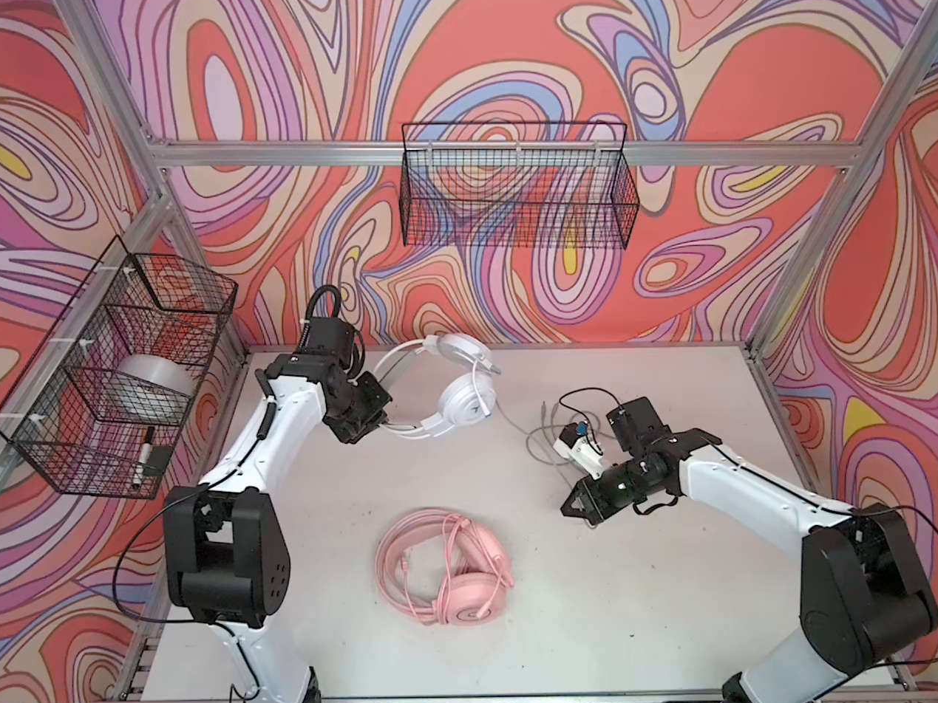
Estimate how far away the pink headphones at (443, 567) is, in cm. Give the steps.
Physical size ≈ 22.2 cm
Edges: (375, 567), (511, 567)
Apparent size = 511 - 375 = 136 px
Focal length ≈ 540 px
Distance = focal length * physical size / apparent size = 540 * 22.2 / 136 = 88.1 cm
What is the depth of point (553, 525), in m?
0.960
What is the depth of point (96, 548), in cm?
80.2
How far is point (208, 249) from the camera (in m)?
1.072
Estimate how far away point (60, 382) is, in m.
0.682
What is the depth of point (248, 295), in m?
1.168
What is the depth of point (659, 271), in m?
1.142
